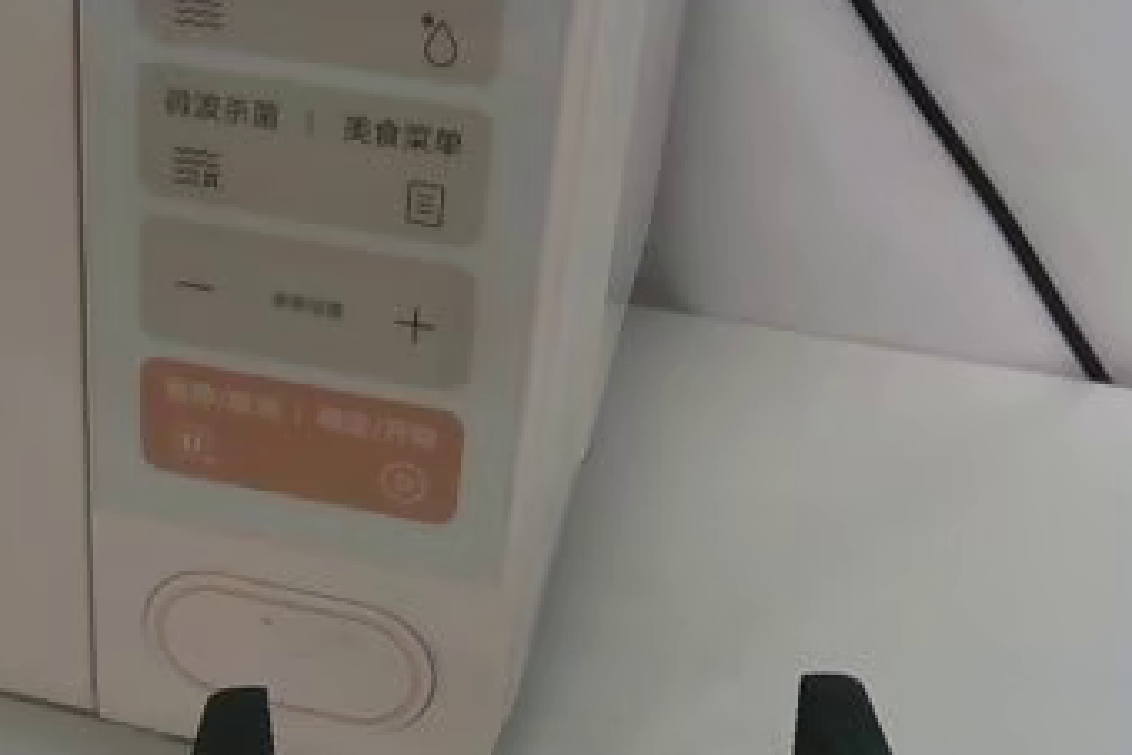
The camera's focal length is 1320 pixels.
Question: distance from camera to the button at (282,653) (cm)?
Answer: 24.7 centimetres

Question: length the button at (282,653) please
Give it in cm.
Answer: 5.6 centimetres

